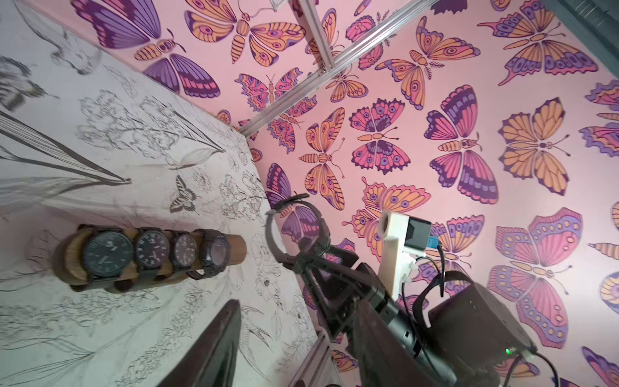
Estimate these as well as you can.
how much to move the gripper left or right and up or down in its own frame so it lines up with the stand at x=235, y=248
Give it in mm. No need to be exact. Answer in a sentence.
It's 111mm left and 171mm down in the gripper's frame.

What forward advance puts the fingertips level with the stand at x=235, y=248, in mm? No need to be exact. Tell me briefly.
Approx. 235mm.

